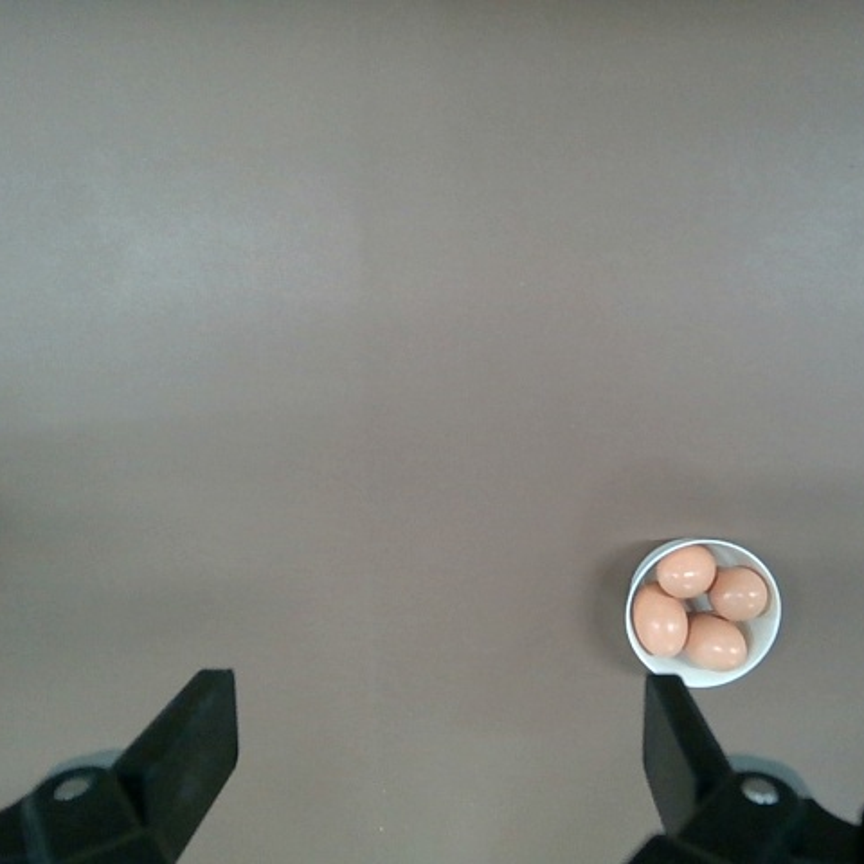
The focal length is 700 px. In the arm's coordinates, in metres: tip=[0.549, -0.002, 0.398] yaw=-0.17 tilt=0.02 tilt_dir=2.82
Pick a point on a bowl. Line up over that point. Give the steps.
Bowl: at (704, 612)
Spot straight below the gripper: (482, 453)
Gap right in the image ≈ 0.174 m
Gap up in the image ≈ -0.125 m
Image right, in the arm's axes = (cos(yaw), sin(yaw)) = (cos(-0.17), sin(-0.17)) = (0.986, -0.169)
Image up, in the arm's axes = (-sin(yaw), cos(yaw)) = (0.169, 0.986)
Move = gap right * image right + gap up * image up = 0.174 * (0.986, -0.169) + (-0.125) * (0.169, 0.986) = (0.150, -0.153) m
Goal = tip + move = (0.549, -0.002) + (0.150, -0.153) = (0.699, -0.155) m
Distance to move = sqrt(0.150^2 + (-0.153)^2) = 0.214 m
Lined up already (within 0.02 m)? 0.214 >= 0.02, so no
